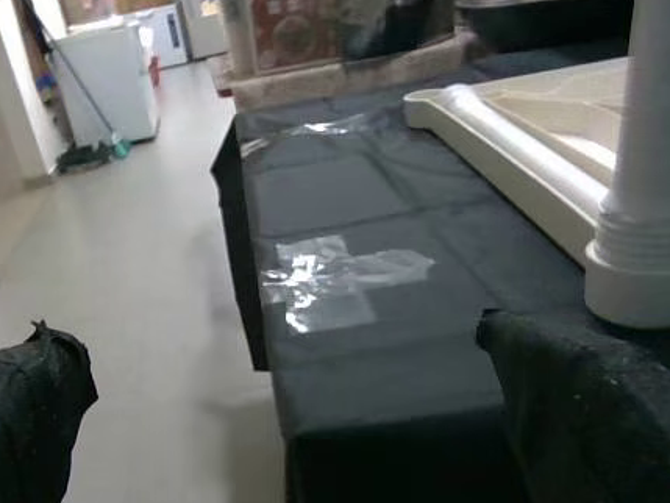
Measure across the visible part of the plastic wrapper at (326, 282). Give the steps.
True span ≈ 12.2 cm
Edges: (262, 294), (432, 265)
Apparent span = √((432 − 262)² + (294 − 265)²) = 172 px
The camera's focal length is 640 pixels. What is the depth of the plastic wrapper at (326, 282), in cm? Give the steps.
Distance from the camera = focal length × true span / apparent span = 640 × 12.2 / 172 = 45.4 cm
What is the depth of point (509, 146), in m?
0.550
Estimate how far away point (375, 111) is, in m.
0.852
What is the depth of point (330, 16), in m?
1.294
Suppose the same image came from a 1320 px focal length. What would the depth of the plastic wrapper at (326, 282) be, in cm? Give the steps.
Distance from the camera = focal length × true span / apparent span = 1320 × 12.2 / 172 = 93.6 cm
